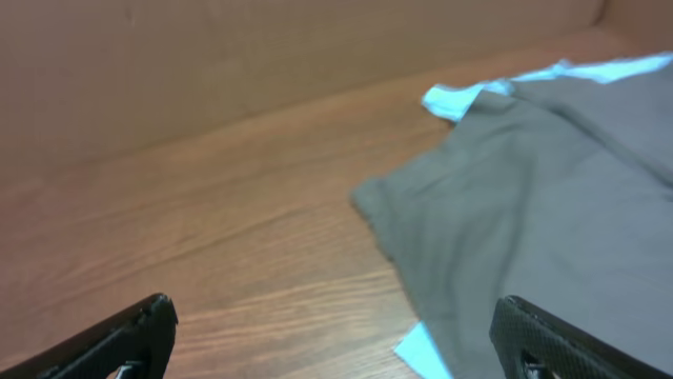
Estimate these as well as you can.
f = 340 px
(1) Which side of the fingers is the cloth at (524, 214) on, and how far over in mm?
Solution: right: 202mm
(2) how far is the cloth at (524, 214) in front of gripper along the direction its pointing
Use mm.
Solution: 248mm
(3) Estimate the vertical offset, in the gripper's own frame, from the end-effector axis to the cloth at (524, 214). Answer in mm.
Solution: down: 105mm
